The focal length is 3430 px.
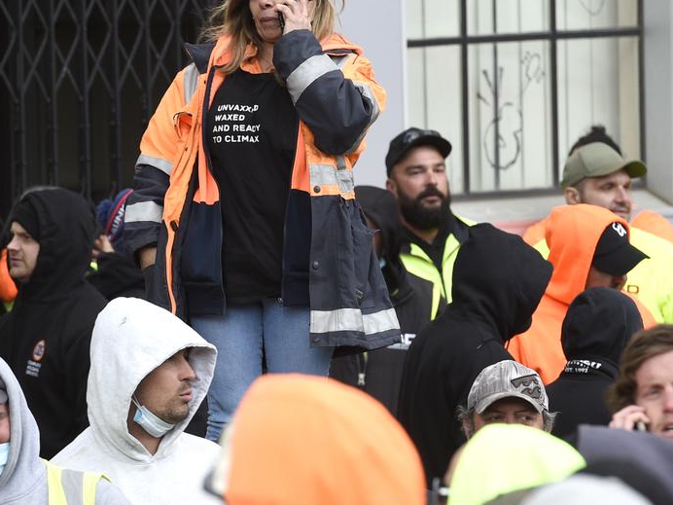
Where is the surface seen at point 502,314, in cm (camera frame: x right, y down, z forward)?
(56, 21, 1161)

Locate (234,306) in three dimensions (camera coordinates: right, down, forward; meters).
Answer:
(-0.33, 0.18, 11.15)

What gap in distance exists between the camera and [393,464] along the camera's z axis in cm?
629

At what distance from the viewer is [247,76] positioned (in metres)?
11.3

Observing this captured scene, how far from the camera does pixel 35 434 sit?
9.61m

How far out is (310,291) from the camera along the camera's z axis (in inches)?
424

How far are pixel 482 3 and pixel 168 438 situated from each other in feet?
32.7

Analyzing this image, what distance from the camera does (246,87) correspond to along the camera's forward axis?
11.2 metres

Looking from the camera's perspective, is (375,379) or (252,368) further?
(375,379)

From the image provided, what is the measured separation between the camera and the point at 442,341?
37.8 ft

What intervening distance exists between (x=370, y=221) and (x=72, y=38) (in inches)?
184

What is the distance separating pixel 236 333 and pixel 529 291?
3.59 feet

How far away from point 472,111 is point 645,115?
101cm

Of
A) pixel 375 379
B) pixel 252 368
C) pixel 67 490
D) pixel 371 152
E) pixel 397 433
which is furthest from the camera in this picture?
pixel 371 152

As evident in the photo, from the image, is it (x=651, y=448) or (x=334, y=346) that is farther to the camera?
(x=334, y=346)

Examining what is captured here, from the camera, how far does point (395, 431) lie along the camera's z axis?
6.49 metres

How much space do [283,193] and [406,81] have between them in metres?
7.27

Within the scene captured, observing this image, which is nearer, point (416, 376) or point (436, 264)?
point (416, 376)

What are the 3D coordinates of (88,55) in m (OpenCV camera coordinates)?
(-1.33, -1.06, 18.46)

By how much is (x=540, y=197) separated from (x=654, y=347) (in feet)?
35.5

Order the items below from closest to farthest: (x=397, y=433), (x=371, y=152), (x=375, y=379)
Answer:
(x=397, y=433)
(x=375, y=379)
(x=371, y=152)

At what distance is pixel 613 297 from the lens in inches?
454

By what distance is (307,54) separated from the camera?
10.6 metres
